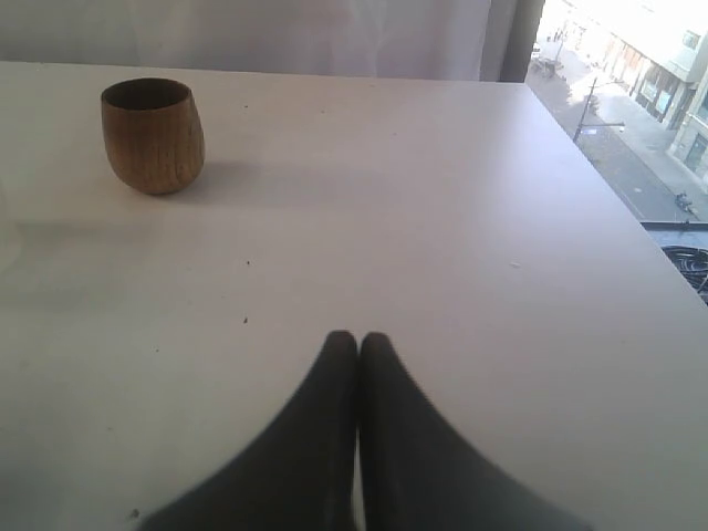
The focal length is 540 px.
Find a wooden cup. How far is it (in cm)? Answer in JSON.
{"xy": [153, 135], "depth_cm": 41.6}
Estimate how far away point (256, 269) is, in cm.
39.2
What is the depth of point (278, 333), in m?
0.34
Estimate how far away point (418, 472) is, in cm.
6.8
